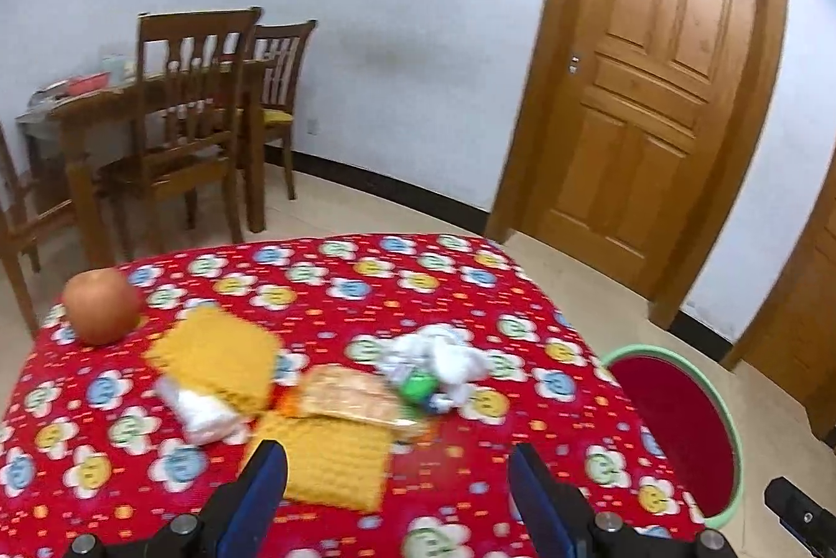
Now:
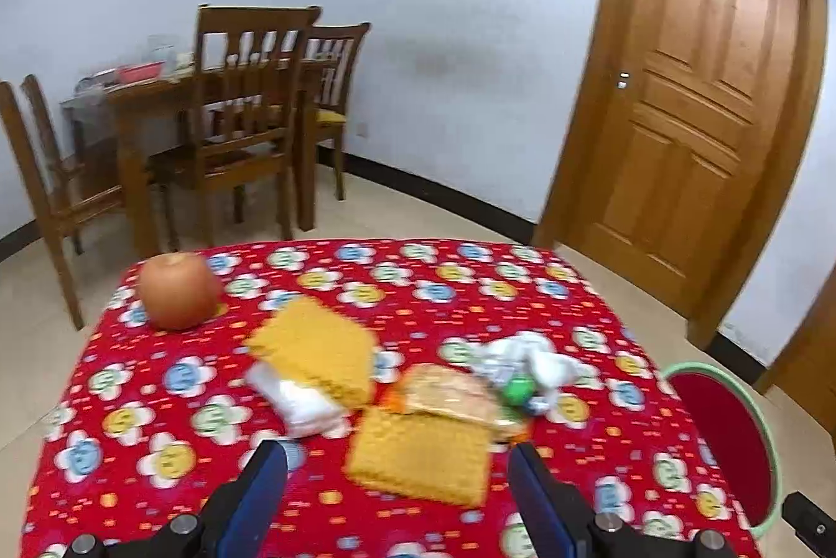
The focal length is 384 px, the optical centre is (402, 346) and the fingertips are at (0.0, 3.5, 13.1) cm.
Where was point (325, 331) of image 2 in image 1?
[224, 338]
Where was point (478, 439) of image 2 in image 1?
[374, 441]
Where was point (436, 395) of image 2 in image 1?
[333, 396]
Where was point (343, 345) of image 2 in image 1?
[241, 351]
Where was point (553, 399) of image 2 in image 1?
[461, 395]
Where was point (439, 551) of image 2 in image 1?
out of view
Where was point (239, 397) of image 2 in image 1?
[151, 407]
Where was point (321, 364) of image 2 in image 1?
[217, 371]
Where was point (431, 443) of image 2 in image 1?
[326, 447]
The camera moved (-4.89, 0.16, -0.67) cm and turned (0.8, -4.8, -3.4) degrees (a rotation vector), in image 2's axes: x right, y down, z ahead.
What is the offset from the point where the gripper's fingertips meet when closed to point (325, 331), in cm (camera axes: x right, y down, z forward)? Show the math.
Match in image 1: (224, 338)
Lens distortion: too large to triangulate
Estimated depth ≈ 26.4 cm
Right of the camera = (x - centre x) · depth / focal length = (325 - 402) · 26.4 / 384 = -5.3 cm
Down from the camera = (y - centre y) · depth / focal length = (331 - 346) · 26.4 / 384 = -1.0 cm
Offset = (right, down, depth) - fingertips = (-5.3, -1.0, 26.4) - (0.0, 3.5, 13.1) = (-5.3, -4.5, 13.3) cm
Is that point where the fingertips would close? no
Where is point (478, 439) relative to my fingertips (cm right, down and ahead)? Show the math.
Match in image 1: (374, 441)
Lens distortion: small
Corrected for the turn = (374, 441) rotated by (-0.8, 4.8, 3.4) degrees = (400, 446)
Parallax in x = 400 - 478 = -78 px
Pixels from centre = 400 - 402 = -2 px
Depth = (focal length · move right - pixels from centre · move ahead) / parallax = (384 · (-4.89) - (-2) · (-0.67)) / (-78) = (-1877.76 - 1.34) / (-78) = -1879.1 / (-78) = 24.1 cm
Right of the camera ≈ 4.9 cm
Down from the camera ≈ 6.0 cm
Offset = (right, down, depth) - fingertips = (4.9, 6.0, 24.1) - (0.0, 3.5, 13.1) = (4.9, 2.5, 11.0) cm
Is that point where the fingertips would close? no
